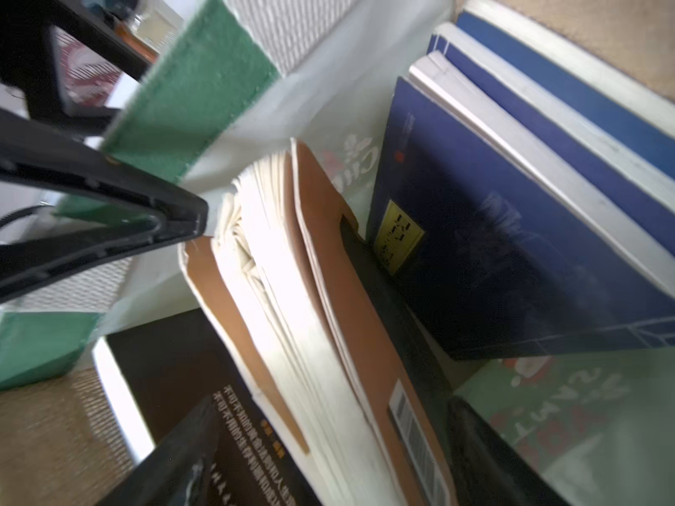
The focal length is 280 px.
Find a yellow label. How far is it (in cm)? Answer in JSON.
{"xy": [398, 238], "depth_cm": 20.5}
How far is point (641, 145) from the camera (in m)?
0.09
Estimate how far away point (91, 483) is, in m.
0.10
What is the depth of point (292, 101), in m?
0.10
